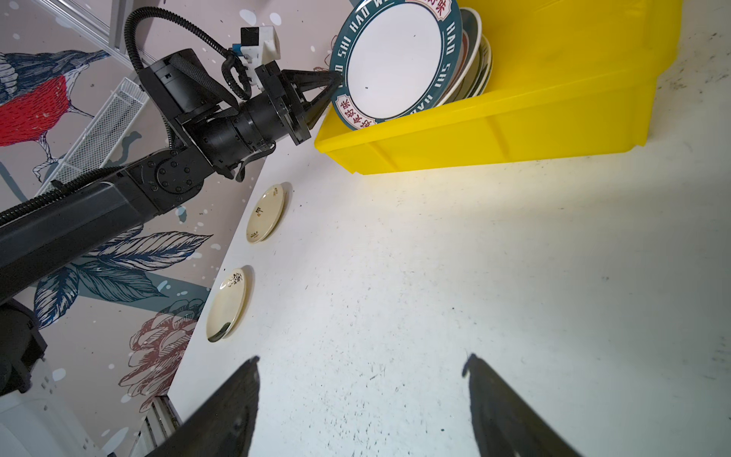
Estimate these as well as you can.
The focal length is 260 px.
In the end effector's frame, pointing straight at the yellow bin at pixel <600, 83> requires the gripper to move up.
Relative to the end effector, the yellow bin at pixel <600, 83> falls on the right.
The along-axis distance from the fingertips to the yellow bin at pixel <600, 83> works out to 12 centimetres.
